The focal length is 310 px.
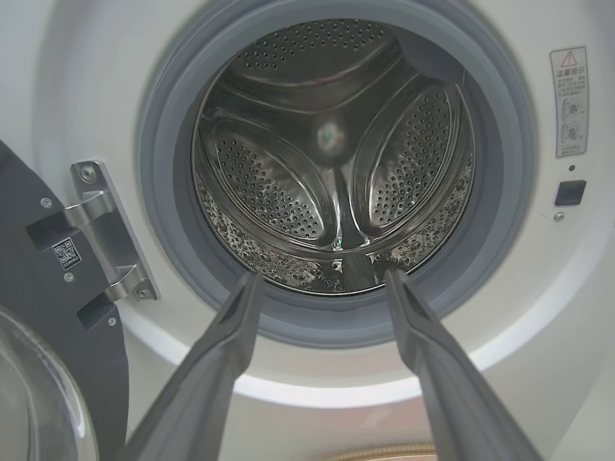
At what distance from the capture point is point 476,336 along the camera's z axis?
28.9 cm

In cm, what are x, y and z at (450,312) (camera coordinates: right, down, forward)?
(13.7, 7.9, 28.6)

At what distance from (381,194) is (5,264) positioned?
0.54m

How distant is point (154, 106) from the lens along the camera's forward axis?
235 millimetres

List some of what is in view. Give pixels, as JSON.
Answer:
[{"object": "steel drum", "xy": [334, 153]}]

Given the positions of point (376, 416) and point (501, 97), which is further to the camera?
point (376, 416)

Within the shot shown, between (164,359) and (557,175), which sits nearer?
(557,175)

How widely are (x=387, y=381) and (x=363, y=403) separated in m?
0.04

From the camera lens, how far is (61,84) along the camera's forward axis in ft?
0.72

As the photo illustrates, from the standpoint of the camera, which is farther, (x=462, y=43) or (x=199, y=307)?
(x=199, y=307)

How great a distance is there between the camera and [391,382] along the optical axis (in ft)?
1.06

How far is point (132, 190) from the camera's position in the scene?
0.26 metres

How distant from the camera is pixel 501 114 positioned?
0.22 m

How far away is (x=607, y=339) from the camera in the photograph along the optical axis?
10.81 inches

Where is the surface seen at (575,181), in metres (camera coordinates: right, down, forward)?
(0.199, -0.037, 0.218)

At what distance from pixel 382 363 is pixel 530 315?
14.9cm

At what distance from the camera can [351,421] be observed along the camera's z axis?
1.167ft

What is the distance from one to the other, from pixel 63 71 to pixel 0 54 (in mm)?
33
